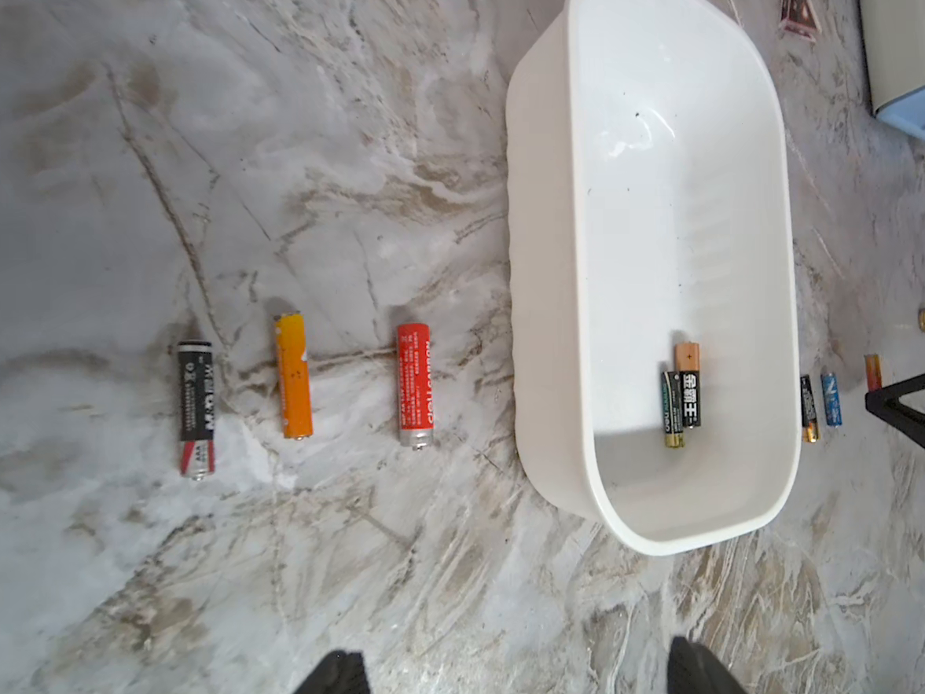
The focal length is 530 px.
Give the two-axis move, ignoring depth, that centers the gripper on the orange-and-silver battery @ (290, 325). Reply in plain English. Relative to where the gripper currently aims, the orange-and-silver battery @ (290, 325) lies 8.5 centimeters to the left and 1.4 centimeters up.
4.8 centimeters forward along the gripper axis — would that still leave it short of the orange-and-silver battery @ (290, 325)? Yes.
Estimate how far the red battery @ (416, 394) sits to the left or right of the gripper tips. Reply in plain English. Taken left-right from the claw, the red battery @ (416, 394) is located 4.3 centimeters to the left.
